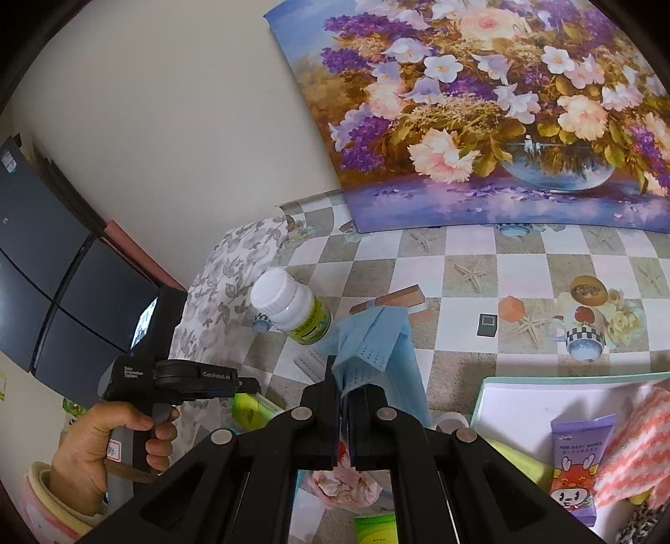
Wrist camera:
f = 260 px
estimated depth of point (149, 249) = 109.8 cm.
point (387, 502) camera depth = 18.0 cm.
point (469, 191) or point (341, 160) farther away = Point (341, 160).
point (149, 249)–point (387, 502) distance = 147.9 cm.
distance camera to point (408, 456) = 5.8 cm.
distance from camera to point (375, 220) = 37.3 cm.
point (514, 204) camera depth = 25.8 cm.
